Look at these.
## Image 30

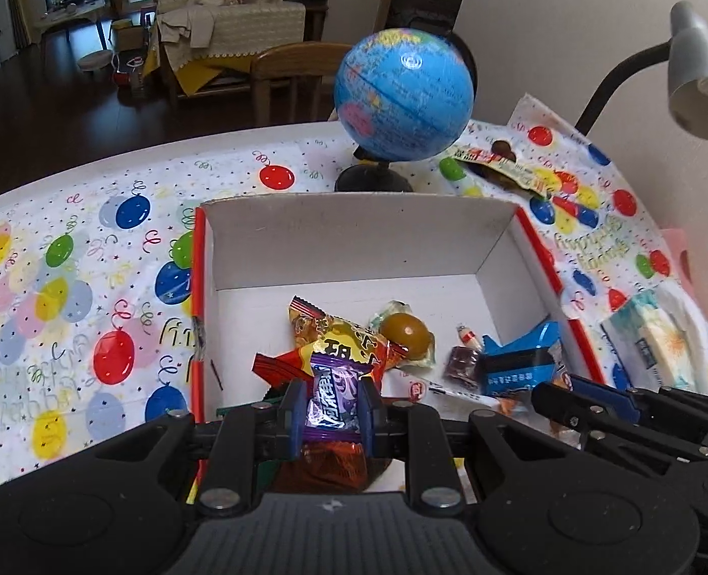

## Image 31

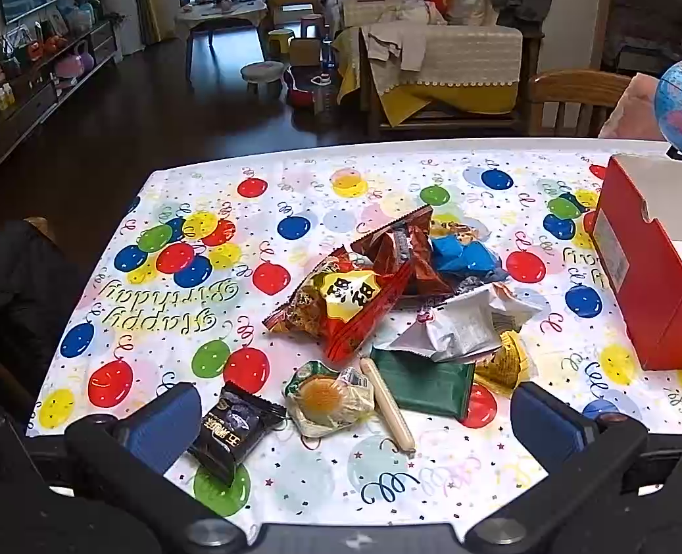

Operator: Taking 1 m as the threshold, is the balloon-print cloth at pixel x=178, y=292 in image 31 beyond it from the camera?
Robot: Nope
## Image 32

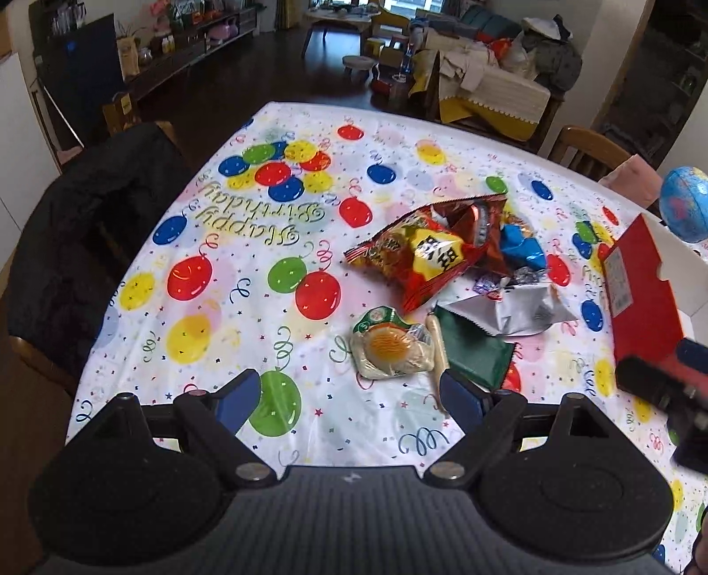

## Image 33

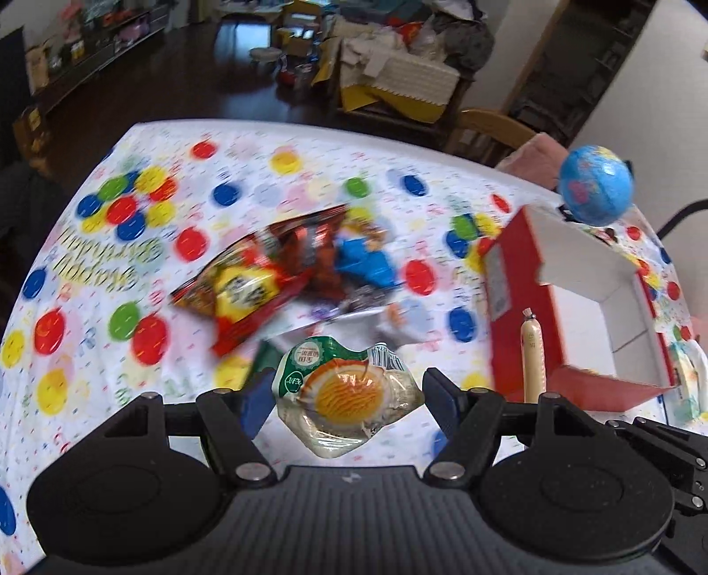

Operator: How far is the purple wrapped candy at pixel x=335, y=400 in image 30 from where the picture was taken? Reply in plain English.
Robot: I'd estimate 0.151 m.
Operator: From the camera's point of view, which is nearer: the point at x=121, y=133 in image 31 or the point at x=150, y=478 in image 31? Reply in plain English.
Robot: The point at x=150, y=478 in image 31 is closer.
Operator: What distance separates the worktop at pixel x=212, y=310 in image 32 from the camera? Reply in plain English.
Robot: It's 0.271 m away.
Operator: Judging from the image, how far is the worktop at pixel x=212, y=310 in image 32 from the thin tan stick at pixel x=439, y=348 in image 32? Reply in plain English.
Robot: About 0.194 m apart.
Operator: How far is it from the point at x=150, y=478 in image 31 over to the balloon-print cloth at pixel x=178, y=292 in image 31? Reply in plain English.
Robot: Around 0.422 m.
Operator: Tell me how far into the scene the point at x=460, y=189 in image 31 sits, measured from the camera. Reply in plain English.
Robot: Somewhere near 0.595 m.
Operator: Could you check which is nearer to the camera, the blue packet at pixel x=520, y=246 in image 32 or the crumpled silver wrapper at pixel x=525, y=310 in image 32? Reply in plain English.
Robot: The crumpled silver wrapper is nearer the lens.
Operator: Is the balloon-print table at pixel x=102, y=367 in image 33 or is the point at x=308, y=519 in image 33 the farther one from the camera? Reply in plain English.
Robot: The balloon-print table at pixel x=102, y=367 in image 33 is farther.
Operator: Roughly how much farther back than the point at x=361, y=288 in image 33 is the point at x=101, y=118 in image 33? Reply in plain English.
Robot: The gap is 1.129 m.
